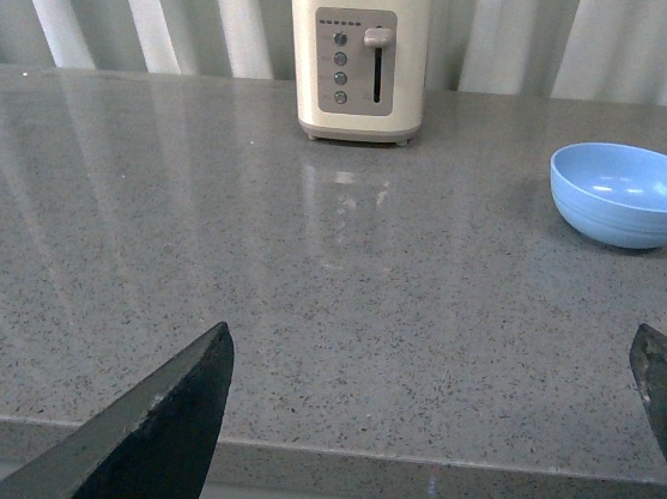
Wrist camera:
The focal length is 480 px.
**What side-to-side motion aligns the claw with the blue bowl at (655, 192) in cm? A rough figure will do. Don't use digits.**
Right twenty-four centimetres

**Tell me how far into the scene the blue bowl sits, measured from the camera. [cm] A rough figure will do. Don't use digits.**
Forty-three centimetres

